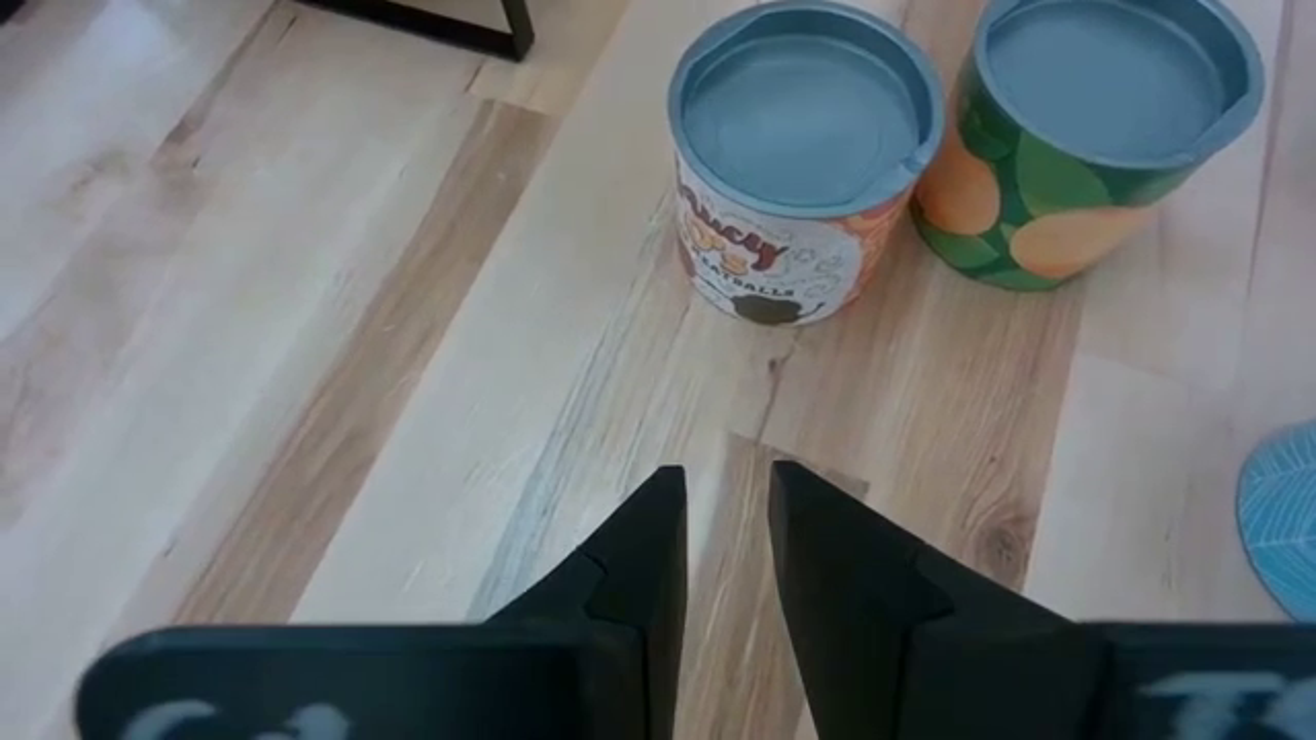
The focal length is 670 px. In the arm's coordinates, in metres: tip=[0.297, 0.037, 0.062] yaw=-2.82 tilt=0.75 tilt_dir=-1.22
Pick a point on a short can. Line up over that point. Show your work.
Short can: pixel (807, 116)
Where the gripper would land: (710, 556)
Gap right in the image ~ 0.024 m
Gap up in the image ~ 0.098 m
Image right, in the arm's axes = (cos(yaw), sin(yaw)) = (cos(-2.82), sin(-2.82)) = (-0.949, -0.316)
Image up, in the arm's axes = (-sin(yaw), cos(yaw)) = (0.316, -0.949)
Move = gap right * image right + gap up * image up = 0.024 * (-0.949, -0.316) + 0.098 * (0.316, -0.949) = (0.008, -0.101) m
Target = tip + move = (0.297, 0.037) + (0.008, -0.101) = (0.305, -0.064) m
Distance to move = sqrt(0.008**2 + (-0.101)**2) = 0.101 m
Lined up before the move (within 0.02 m)? 0.101 >= 0.02, so no
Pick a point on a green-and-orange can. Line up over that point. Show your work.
Green-and-orange can: pixel (1113, 85)
Where the gripper would land: (710, 556)
Gap right in the image ~ 0.101 m
Gap up in the image ~ 0.106 m
Image right, in the arm's axes = (cos(yaw), sin(yaw)) = (cos(-2.82), sin(-2.82)) = (-0.949, -0.316)
Image up, in the arm's axes = (-sin(yaw), cos(yaw)) = (0.316, -0.949)
Move = gap right * image right + gap up * image up = 0.101 * (-0.949, -0.316) + 0.106 * (0.316, -0.949) = (-0.062, -0.133) m
Target = tip + move = (0.297, 0.037) + (-0.062, -0.133) = (0.235, -0.096) m
Distance to move = sqrt((-0.062)**2 + (-0.133)**2) = 0.147 m
Lined up before the move (within 0.02 m)? 0.147 >= 0.02, so no
